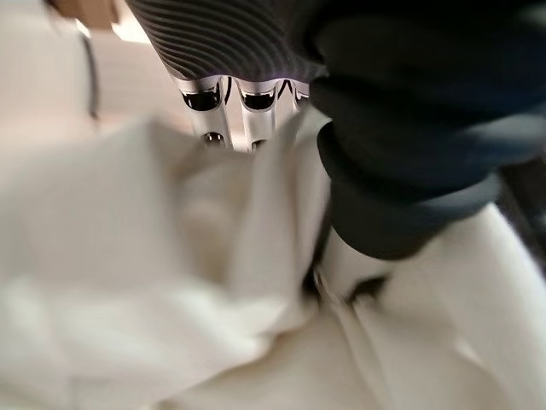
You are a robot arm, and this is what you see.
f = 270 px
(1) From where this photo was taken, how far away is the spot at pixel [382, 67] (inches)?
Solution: Measured from the camera, the spot at pixel [382, 67] is 4.1 in away.
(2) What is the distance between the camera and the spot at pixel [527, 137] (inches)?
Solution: Along the camera's viewing axis, the spot at pixel [527, 137] is 4.1 in out.
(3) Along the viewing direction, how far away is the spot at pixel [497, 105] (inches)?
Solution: The range from the camera to the spot at pixel [497, 105] is 3.8 in.
